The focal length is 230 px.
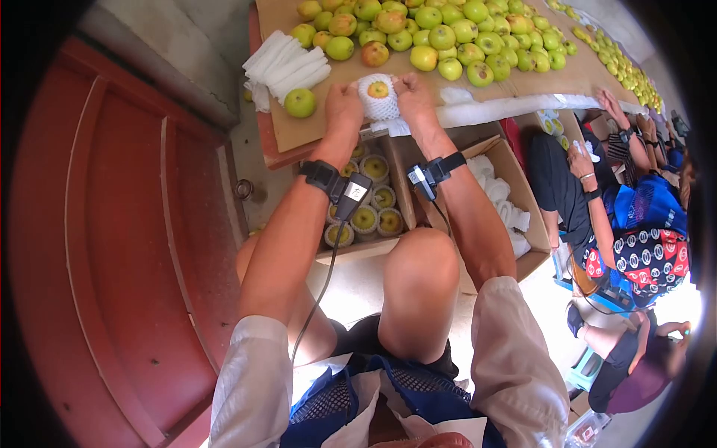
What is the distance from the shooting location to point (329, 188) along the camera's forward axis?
0.299 meters

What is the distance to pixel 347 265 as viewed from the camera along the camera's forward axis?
2.598ft

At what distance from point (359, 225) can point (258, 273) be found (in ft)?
1.403

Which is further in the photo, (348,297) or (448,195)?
(348,297)

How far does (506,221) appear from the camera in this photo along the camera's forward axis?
59.1cm

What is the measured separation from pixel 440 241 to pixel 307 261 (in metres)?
0.171

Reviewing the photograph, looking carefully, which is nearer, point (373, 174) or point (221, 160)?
point (373, 174)

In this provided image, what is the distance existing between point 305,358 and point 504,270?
14.73 inches

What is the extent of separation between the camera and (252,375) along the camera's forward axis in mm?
177

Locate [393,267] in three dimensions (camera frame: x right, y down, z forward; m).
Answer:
(0.048, 0.047, 0.292)

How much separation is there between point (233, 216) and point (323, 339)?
59.9 centimetres

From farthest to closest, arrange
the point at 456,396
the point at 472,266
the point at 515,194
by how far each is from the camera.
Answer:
the point at 515,194 > the point at 472,266 > the point at 456,396

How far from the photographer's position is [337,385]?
0.276 m

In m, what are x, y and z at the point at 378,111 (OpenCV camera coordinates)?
(0.038, -0.204, 0.351)

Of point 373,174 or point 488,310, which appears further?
point 373,174

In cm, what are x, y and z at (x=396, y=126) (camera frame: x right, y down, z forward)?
(7.5, -19.5, 38.7)

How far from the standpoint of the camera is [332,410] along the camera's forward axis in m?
0.220

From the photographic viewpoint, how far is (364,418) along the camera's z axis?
15.7cm

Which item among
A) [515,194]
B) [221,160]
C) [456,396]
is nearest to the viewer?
[456,396]

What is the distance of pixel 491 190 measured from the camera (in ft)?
1.931

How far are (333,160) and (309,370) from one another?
0.372 metres

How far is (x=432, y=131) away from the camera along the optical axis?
1.001 ft

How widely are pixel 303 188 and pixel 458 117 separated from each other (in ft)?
1.102
